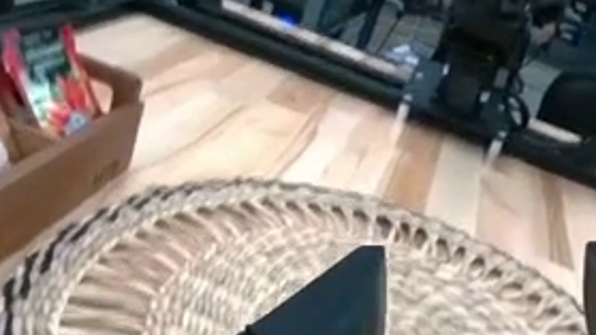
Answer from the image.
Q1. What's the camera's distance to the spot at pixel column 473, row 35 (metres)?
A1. 0.700

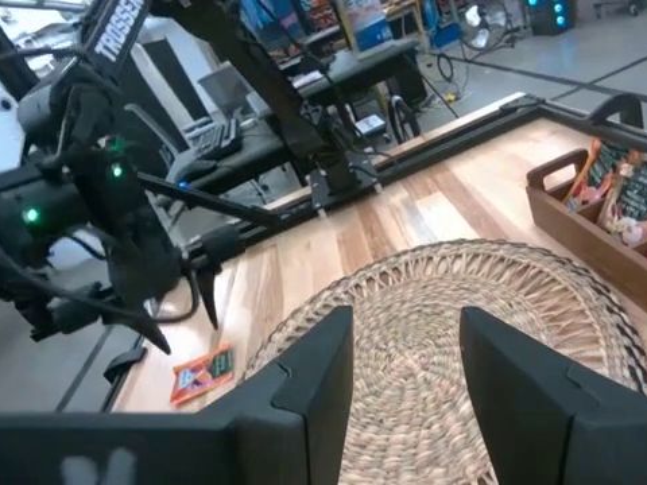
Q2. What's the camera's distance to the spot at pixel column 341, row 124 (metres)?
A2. 0.725

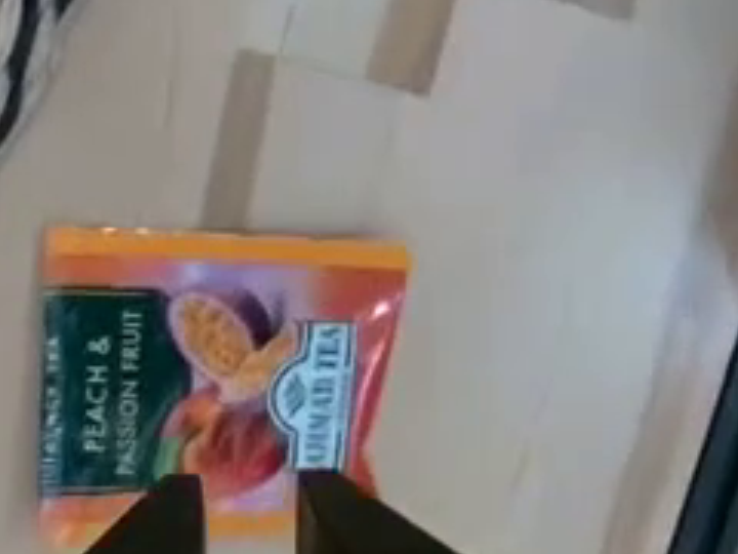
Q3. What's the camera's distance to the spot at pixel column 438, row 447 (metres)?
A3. 0.241

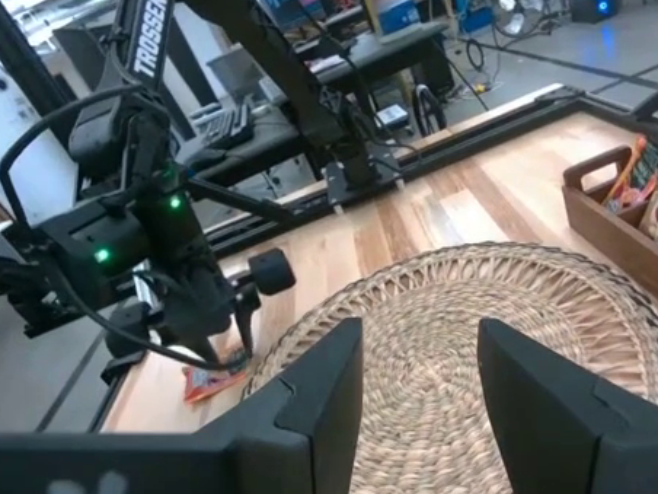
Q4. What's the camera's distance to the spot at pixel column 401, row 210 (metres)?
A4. 0.689

